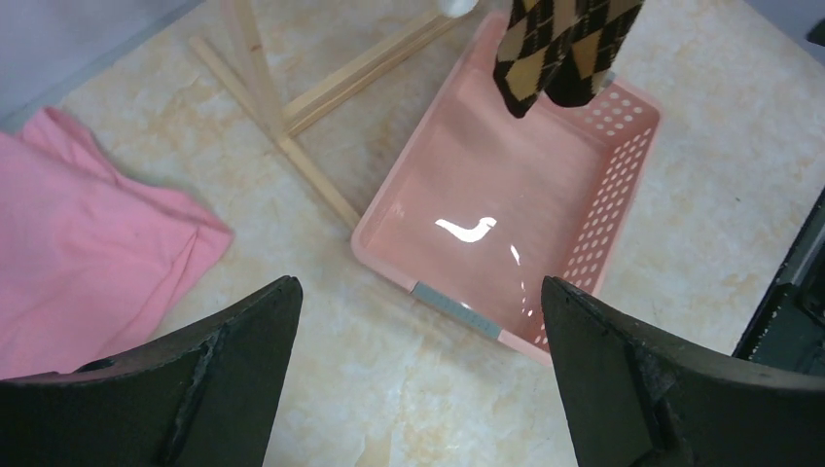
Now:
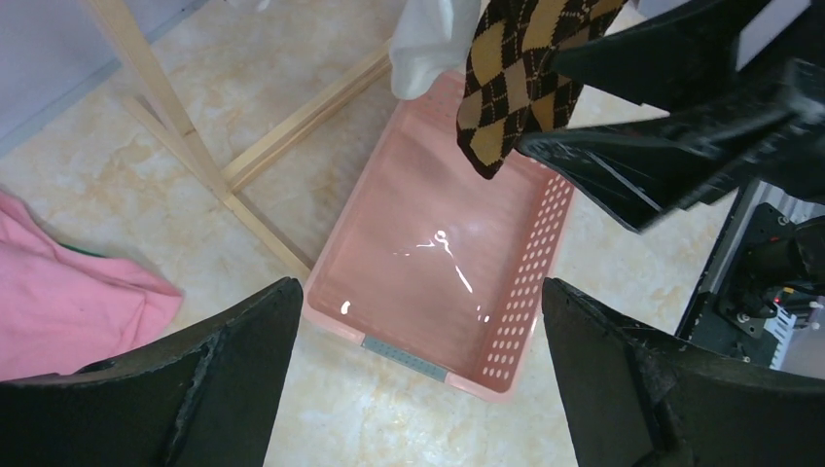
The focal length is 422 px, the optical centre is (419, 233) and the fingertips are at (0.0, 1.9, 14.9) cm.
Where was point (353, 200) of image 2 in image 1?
[408, 151]
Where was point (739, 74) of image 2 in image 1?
out of view
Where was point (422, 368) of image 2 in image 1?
[475, 322]
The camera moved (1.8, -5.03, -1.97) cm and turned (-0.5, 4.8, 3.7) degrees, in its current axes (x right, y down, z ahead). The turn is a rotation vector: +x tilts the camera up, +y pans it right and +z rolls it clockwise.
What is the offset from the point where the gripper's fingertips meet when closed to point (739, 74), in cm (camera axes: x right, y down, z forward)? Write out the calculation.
Same point in image 1: out of view, so can't triangulate
Depth by eye ≈ 20.1 cm
Right of the camera ≈ 15.5 cm
Down from the camera ≈ -7.7 cm
Offset = (right, down, depth) - fingertips = (15.5, -7.7, 20.1) - (0.0, 1.9, 14.9) = (15.5, -9.6, 5.2) cm
If I closed now, would that point be between the fingertips? no
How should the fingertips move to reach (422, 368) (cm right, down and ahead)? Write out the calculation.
Same point in image 1: (475, 322)
Lens distortion: small
Without the rotation = (475, 322) rotated by (0.5, -4.8, -3.7) degrees = (445, 315)
Shift in y = 315 - 368 = -53 px
Pixels from centre = 315 - 233 = 82 px
Depth = (focal length · move down - pixels from centre · move ahead) / shift = (422 · (-5.03) - 82 · (-1.97)) / (-53) = (-2122.66 - (-161.54)) / (-53) = -1961.12 / (-53) = 37.0 cm
Right of the camera = (x - centre x) · depth / focal length = (422 - 419) · 37.0 / 422 = 0.3 cm
Down from the camera = (y - centre y) · depth / focal length = (368 - 233) · 37.0 / 422 = 11.8 cm
Offset = (right, down, depth) - fingertips = (0.3, 11.8, 37.0) - (0.0, 1.9, 14.9) = (0.3, 9.9, 22.1) cm
If I closed now, would that point be between the fingertips? no
